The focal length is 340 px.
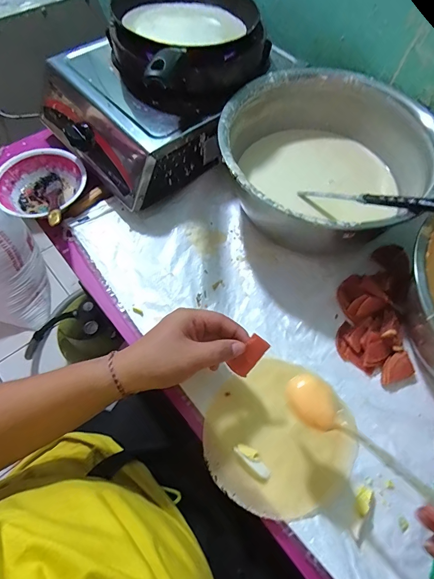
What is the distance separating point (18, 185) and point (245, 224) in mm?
369

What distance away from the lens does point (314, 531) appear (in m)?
0.349

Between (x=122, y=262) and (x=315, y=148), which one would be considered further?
(x=315, y=148)

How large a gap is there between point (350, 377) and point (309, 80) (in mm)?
457

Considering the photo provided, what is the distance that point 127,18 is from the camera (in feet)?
1.688

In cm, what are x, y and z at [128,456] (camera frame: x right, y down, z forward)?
(-11.0, 20.8, 43.0)

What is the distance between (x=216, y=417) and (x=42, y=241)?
1.154m

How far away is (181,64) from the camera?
18.19 inches

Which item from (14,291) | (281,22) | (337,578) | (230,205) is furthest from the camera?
(14,291)

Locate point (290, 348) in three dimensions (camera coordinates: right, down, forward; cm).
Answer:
(9.7, 7.8, 45.0)

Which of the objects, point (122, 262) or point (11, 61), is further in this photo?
point (11, 61)

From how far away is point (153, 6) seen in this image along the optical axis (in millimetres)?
537

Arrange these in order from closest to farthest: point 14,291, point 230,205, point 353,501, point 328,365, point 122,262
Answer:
point 353,501
point 328,365
point 122,262
point 230,205
point 14,291

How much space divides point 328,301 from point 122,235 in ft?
1.055

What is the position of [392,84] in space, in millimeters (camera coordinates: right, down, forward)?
(271, -317, 522)

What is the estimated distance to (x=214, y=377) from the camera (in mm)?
426

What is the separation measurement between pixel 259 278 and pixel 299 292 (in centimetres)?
6.2

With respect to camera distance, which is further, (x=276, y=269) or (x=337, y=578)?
(x=276, y=269)

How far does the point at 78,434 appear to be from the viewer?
0.453m

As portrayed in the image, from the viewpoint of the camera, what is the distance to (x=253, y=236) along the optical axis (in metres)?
0.534

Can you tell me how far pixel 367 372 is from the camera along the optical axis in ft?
1.434

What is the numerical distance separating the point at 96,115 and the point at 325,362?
476 mm

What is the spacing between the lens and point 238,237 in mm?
533
